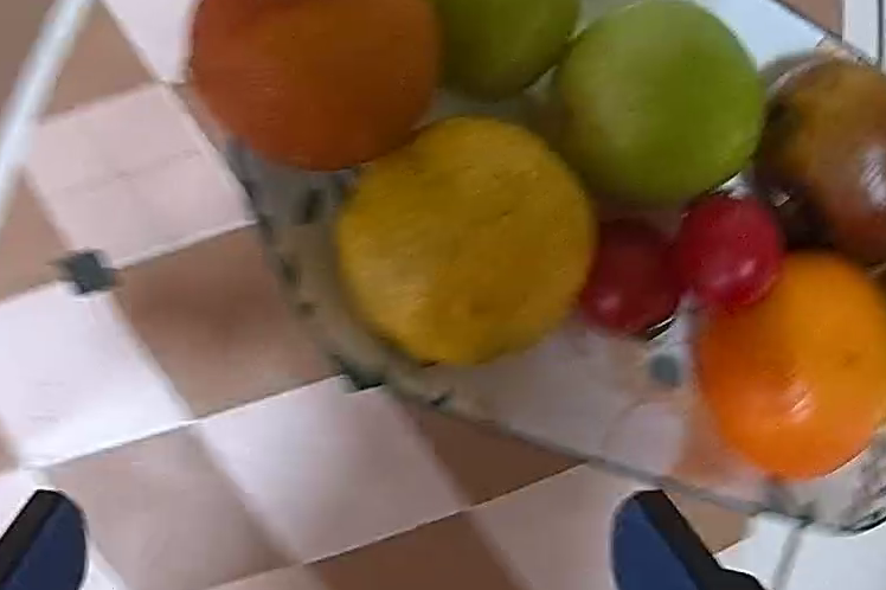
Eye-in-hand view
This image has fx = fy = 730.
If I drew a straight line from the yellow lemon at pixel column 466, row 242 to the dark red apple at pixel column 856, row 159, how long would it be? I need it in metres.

That's roughly 0.117 metres.

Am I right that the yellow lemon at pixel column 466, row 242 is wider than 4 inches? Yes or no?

no

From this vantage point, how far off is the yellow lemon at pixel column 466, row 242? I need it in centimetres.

Estimated at 14.9 centimetres.

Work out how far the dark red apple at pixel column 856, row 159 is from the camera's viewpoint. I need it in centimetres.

Roughly 15.9 centimetres from the viewpoint.

